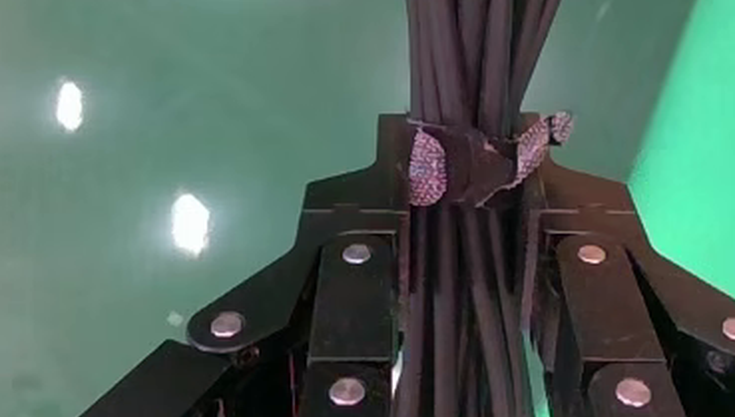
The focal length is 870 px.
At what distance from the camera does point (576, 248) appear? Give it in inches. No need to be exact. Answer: 5 in
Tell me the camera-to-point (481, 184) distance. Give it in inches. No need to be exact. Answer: 6 in
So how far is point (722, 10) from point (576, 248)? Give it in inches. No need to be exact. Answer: 11 in
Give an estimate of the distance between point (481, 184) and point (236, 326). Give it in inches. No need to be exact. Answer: 2 in
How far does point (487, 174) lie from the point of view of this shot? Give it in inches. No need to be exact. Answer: 5 in
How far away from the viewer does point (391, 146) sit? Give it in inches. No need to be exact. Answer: 6 in
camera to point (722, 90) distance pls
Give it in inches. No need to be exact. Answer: 15 in
